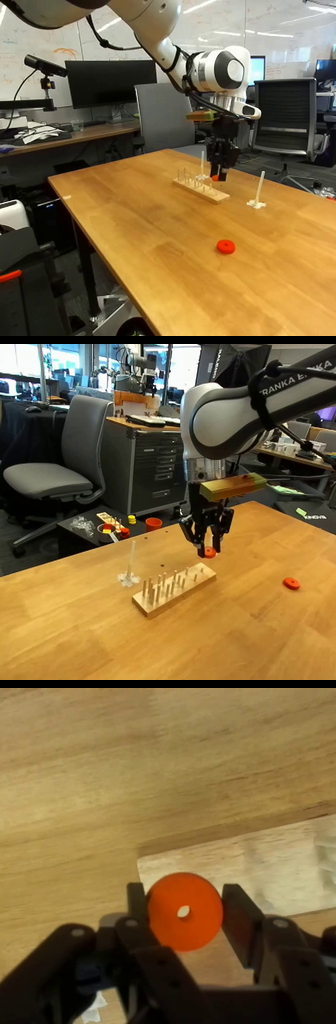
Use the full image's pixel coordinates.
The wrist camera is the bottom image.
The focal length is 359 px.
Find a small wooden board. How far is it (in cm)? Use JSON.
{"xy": [285, 855], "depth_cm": 21.4}
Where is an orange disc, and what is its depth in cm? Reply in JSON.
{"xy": [184, 932], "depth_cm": 16.3}
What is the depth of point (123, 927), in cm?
12.3
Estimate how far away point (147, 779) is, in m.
0.230
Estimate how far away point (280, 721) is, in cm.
21.7
